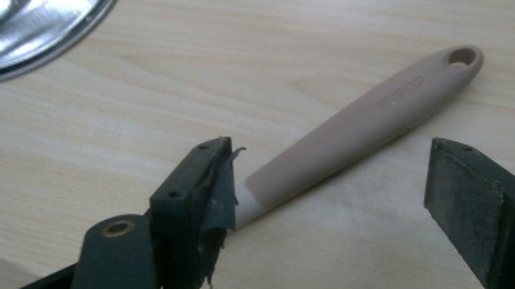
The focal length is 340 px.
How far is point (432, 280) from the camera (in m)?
0.131
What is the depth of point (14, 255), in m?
0.144
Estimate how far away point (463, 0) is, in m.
0.183
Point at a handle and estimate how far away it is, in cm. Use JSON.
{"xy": [402, 102], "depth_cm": 14.9}
